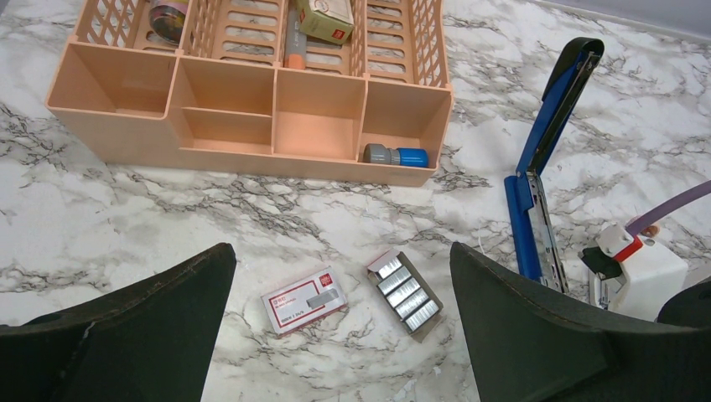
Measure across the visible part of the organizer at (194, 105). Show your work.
Actual span ≈ 32.7 cm
Edges: (49, 92), (452, 92)
Span in pixels = 452 - 49 = 403 px
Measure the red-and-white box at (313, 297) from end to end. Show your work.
Actual span ≈ 6.6 cm
Edges: (269, 317), (339, 287)
Span in pixels = √((339 - 269)² + (317 - 287)²) = 76 px
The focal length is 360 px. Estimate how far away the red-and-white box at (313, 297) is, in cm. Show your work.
Distance from the camera = focal length · actual span / span in pixels = 360 · 6.6 / 76 = 31.3 cm
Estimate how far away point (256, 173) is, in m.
0.37
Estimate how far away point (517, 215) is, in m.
0.40
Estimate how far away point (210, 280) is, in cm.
12.3
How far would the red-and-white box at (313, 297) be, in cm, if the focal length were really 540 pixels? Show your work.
Distance from the camera = focal length · actual span / span in pixels = 540 · 6.6 / 76 = 46.9 cm
